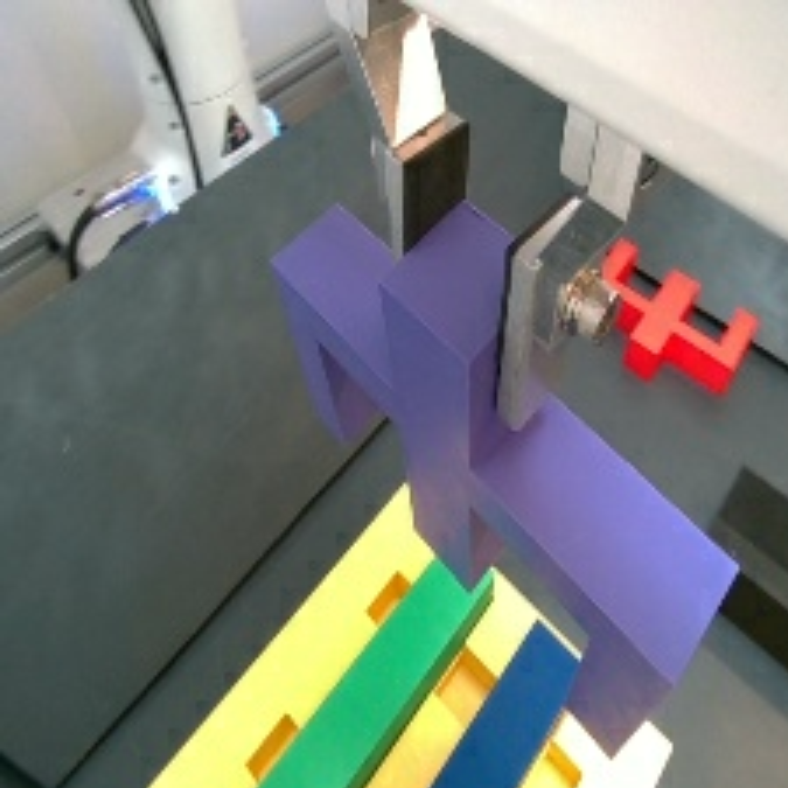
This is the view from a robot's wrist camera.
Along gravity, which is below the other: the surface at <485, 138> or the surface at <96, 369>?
The surface at <485, 138>.

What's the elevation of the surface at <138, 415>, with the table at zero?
10.2cm.

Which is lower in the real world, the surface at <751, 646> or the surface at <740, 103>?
The surface at <751, 646>.

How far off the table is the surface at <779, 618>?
3.7cm.

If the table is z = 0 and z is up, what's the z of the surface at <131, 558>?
5.6cm.

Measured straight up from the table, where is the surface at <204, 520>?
4.4cm.

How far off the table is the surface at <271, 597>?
0.0cm.

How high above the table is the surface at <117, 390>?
11.6cm.

